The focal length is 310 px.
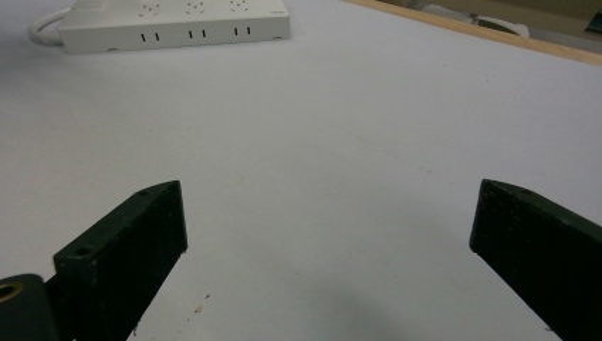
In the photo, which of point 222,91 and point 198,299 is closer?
point 198,299

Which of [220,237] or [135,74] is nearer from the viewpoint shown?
[220,237]

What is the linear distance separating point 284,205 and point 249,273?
4.3 centimetres

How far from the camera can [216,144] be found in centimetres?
20.9

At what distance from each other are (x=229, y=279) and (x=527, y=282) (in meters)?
0.115

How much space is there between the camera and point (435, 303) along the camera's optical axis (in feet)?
0.457

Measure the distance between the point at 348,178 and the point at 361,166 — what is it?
0.044 feet

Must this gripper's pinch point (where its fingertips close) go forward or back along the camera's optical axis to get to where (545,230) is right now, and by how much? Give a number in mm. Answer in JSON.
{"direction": "back", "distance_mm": 42}

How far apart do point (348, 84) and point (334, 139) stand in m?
0.075

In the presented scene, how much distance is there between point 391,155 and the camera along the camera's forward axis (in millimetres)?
205

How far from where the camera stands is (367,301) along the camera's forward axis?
0.139 meters

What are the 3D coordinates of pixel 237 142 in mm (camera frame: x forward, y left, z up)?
(210, 43, 19)

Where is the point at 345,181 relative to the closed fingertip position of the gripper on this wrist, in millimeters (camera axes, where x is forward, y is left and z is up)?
(76, -19, 0)

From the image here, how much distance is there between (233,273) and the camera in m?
0.147

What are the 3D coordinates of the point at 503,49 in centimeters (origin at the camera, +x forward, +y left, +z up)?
(31.7, -21.0, 12.5)

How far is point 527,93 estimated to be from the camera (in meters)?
0.261

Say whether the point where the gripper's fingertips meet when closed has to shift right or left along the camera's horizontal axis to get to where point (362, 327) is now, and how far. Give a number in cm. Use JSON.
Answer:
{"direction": "right", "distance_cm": 1.8}

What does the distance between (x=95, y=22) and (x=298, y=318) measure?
0.314 m

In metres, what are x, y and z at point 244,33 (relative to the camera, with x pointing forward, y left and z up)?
(0.307, 0.055, 0.137)

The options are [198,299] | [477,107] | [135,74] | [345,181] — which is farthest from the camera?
[135,74]

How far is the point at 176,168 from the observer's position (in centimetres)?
19.2

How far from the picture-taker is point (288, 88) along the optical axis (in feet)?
0.845

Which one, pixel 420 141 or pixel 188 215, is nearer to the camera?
pixel 188 215

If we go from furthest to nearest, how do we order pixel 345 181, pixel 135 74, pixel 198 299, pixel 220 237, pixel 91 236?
pixel 135 74 → pixel 345 181 → pixel 220 237 → pixel 198 299 → pixel 91 236

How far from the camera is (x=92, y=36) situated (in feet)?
0.921

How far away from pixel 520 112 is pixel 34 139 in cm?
35.6

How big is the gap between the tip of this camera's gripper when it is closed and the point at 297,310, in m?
0.061
